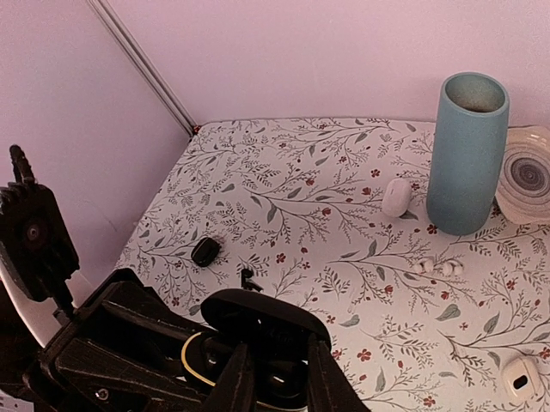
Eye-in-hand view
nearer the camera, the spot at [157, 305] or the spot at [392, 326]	The spot at [157, 305].
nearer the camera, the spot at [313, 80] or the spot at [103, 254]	The spot at [313, 80].
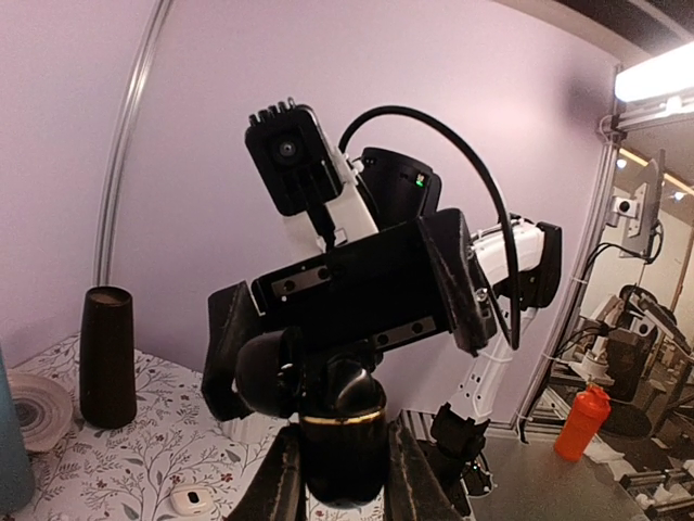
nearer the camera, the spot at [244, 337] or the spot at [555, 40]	The spot at [244, 337].
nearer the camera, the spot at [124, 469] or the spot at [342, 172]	The spot at [342, 172].
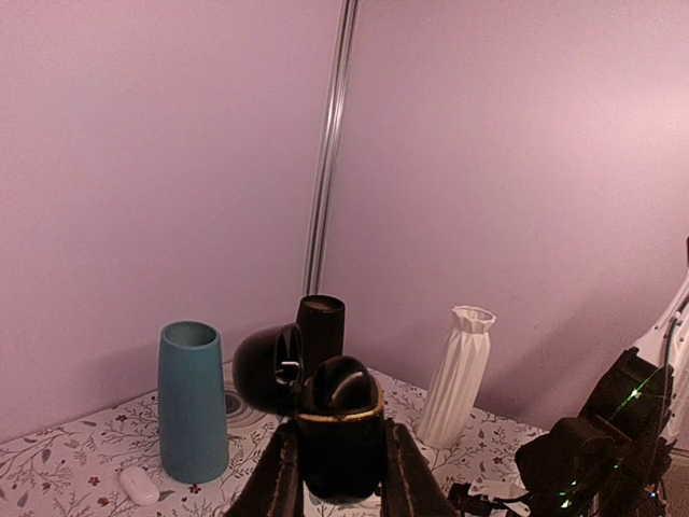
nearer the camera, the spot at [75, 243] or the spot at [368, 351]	The spot at [75, 243].
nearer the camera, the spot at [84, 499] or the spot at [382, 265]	The spot at [84, 499].
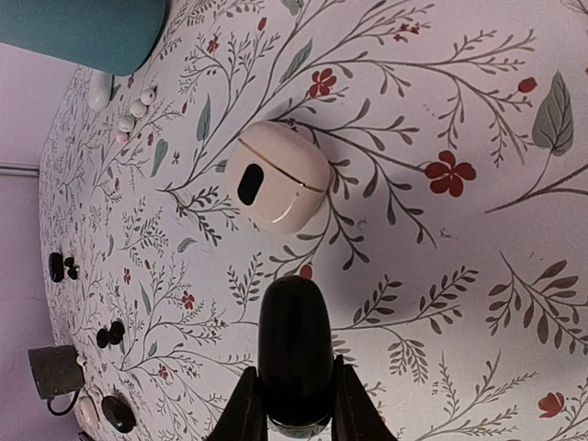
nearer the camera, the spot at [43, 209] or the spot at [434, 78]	The spot at [434, 78].
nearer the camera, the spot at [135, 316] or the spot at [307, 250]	The spot at [307, 250].
